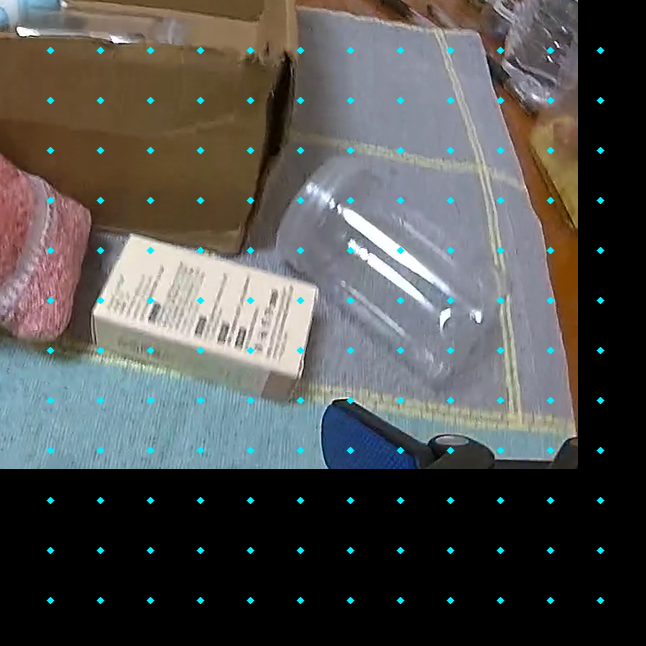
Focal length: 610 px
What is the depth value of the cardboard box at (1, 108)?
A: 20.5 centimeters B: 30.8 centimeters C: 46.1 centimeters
A
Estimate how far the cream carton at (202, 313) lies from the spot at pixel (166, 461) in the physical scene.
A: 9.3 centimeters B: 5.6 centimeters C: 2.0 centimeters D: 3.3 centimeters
B
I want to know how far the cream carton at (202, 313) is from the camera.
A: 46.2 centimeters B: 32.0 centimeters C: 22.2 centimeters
C
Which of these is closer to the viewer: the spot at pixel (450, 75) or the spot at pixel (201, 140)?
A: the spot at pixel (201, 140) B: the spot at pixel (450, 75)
A
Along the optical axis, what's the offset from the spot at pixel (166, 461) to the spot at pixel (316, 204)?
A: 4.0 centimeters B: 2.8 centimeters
A
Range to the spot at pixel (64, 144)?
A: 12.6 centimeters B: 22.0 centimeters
B
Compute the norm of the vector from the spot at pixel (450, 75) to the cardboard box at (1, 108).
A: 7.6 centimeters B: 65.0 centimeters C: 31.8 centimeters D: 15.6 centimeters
C
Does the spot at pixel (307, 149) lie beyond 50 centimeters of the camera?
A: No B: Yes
A
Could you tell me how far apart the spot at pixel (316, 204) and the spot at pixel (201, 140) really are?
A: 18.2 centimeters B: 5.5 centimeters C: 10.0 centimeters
B
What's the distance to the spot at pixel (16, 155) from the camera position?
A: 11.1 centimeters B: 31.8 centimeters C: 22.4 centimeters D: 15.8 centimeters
C
